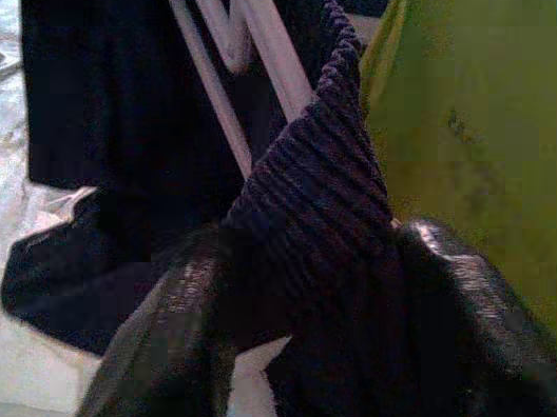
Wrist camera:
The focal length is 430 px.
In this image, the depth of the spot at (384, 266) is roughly 8.4 centimeters.
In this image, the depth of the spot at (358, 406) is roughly 9.5 centimeters.
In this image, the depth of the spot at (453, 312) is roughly 6.8 centimeters.
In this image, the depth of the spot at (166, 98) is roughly 21.9 centimeters.
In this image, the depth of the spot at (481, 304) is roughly 6.4 centimeters.
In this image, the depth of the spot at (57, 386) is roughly 77.2 centimeters.
